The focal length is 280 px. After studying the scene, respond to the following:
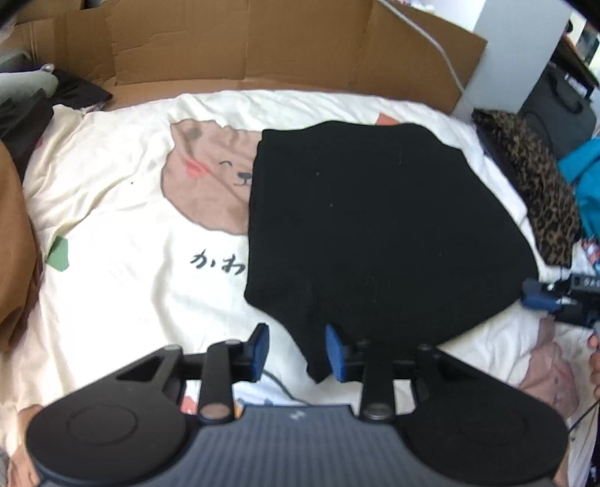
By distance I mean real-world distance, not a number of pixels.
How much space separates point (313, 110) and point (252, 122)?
0.10 m

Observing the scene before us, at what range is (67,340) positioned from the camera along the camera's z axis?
7.19 inches

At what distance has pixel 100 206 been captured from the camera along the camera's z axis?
0.25 meters

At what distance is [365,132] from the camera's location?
0.989 feet

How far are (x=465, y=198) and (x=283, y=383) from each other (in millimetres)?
300

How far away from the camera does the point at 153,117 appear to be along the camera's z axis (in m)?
0.32

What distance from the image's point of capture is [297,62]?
418 millimetres

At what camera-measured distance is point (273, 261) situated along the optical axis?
23.8 cm

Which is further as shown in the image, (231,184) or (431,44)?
(431,44)

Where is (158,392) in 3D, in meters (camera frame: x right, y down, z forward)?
(-0.039, 0.034, 0.066)

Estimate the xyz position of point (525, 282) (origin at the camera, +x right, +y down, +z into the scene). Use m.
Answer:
(0.274, 0.016, 0.255)

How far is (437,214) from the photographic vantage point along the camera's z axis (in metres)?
0.28

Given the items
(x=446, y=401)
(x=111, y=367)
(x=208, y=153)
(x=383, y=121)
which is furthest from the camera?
(x=383, y=121)

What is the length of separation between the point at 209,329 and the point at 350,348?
14.3cm

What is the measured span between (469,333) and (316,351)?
165 millimetres

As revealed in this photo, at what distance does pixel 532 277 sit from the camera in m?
0.26

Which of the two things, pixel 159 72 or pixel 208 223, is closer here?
pixel 208 223

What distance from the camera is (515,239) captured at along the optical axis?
286 mm

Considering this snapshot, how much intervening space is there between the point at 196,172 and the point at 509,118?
2.029 ft

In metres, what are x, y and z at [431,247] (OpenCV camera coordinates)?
(0.134, -0.021, 0.259)

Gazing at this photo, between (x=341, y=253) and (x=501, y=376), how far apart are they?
21.7cm

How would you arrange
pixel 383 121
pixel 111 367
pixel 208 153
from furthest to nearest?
pixel 383 121 > pixel 208 153 > pixel 111 367
